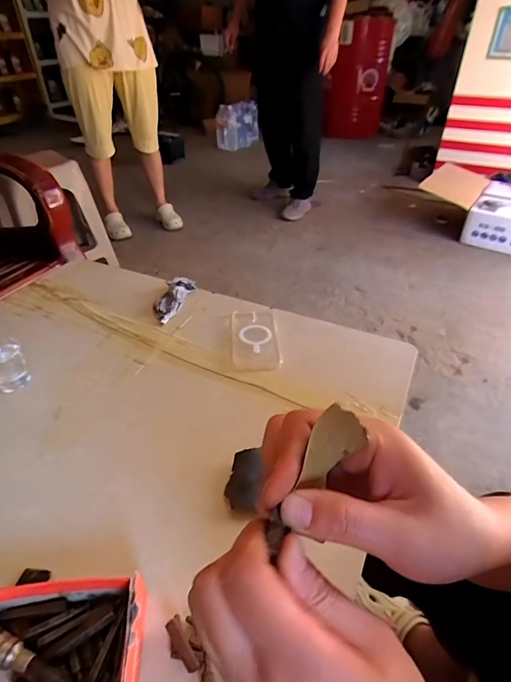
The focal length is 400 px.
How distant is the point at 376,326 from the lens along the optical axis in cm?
146.4

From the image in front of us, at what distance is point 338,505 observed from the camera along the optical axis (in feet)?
0.610

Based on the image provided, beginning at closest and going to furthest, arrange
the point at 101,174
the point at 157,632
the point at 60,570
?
the point at 157,632 < the point at 60,570 < the point at 101,174

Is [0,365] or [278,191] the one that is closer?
[0,365]

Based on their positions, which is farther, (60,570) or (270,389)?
(270,389)

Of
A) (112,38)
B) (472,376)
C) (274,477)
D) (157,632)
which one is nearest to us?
(274,477)

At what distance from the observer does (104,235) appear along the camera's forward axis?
171.0 centimetres

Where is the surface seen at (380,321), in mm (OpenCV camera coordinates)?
(458, -72, 1478)

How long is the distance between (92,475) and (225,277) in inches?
52.65

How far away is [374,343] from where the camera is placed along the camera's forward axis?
72.0 centimetres

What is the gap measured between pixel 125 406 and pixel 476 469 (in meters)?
0.883

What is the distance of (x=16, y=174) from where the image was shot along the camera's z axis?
1.142 metres

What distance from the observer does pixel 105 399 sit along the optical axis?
614 mm

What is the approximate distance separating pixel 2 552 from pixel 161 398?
260 mm

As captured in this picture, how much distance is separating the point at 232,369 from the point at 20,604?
1.275 ft

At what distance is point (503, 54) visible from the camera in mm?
2011

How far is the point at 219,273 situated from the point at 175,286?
974 mm

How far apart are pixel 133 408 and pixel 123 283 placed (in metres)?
0.371

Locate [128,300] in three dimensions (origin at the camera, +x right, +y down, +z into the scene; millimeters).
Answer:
(-257, -81, 818)

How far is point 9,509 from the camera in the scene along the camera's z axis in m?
0.489

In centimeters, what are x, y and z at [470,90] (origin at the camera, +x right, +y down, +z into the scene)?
(122.9, -143.2, 230.5)

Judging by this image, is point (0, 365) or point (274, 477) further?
point (0, 365)

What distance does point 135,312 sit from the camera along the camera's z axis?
78.6 centimetres
